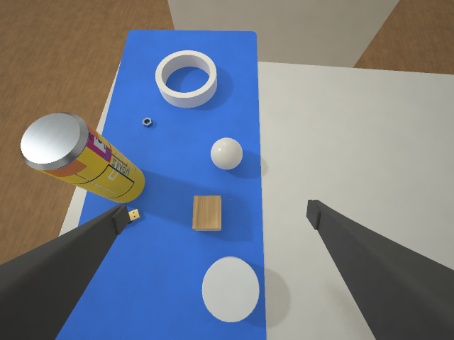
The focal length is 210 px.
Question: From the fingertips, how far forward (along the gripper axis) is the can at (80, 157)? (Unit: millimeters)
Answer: 50 mm

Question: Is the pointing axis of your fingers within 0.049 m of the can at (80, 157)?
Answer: nope

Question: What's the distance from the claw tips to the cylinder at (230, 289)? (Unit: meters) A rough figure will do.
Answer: 0.13 m

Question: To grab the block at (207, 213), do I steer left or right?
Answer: left

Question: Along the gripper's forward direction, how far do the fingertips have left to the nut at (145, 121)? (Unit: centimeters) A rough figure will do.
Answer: 22 cm

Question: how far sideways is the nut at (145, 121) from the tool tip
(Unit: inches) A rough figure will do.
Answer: 5 in to the left

